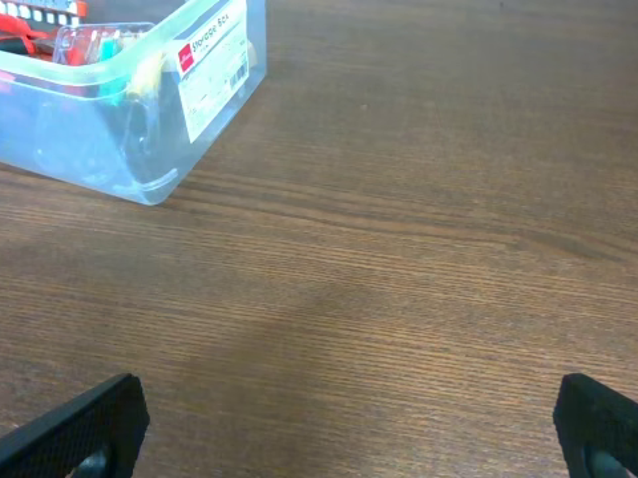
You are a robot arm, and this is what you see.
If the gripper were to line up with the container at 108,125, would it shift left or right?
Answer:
left
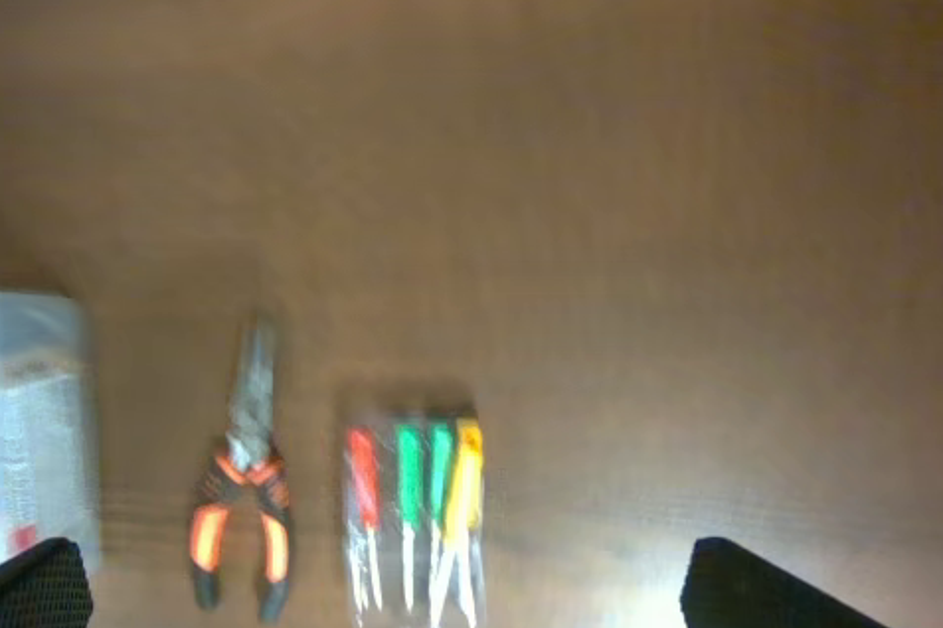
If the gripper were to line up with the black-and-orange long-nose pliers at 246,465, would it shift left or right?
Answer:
left
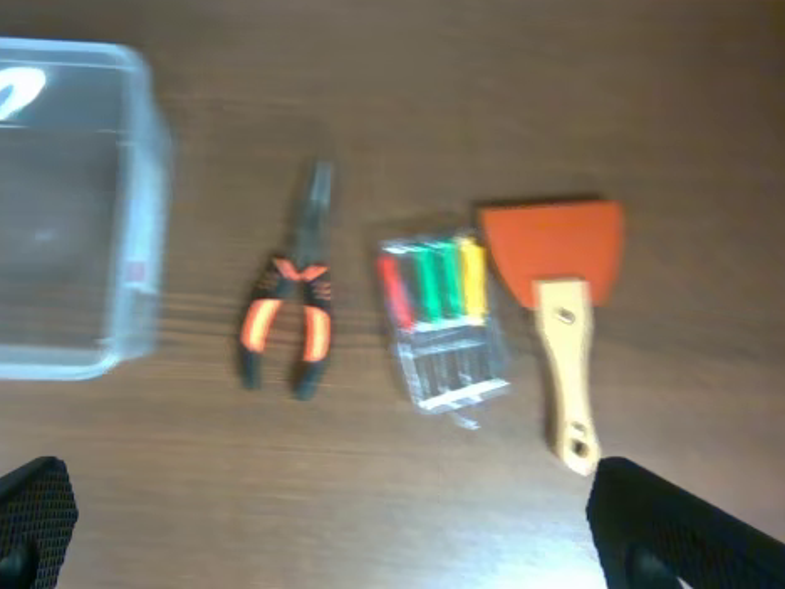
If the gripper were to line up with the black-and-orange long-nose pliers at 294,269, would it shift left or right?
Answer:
left
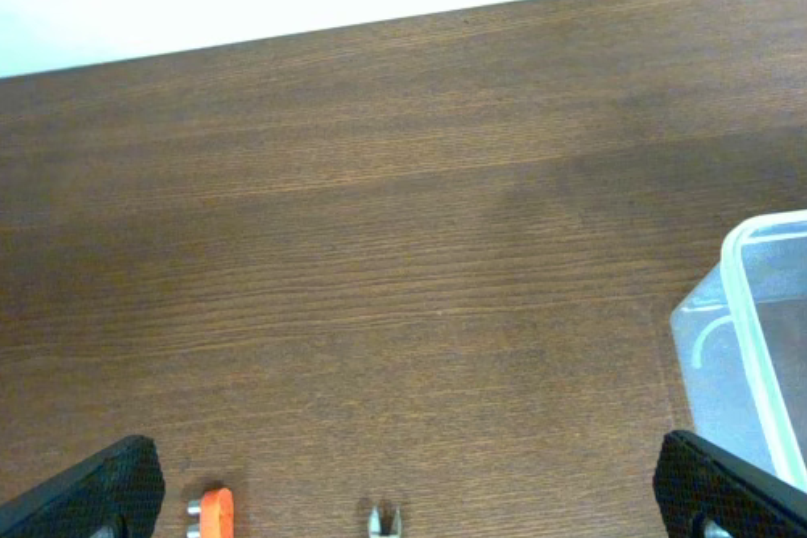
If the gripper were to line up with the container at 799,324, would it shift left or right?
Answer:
right
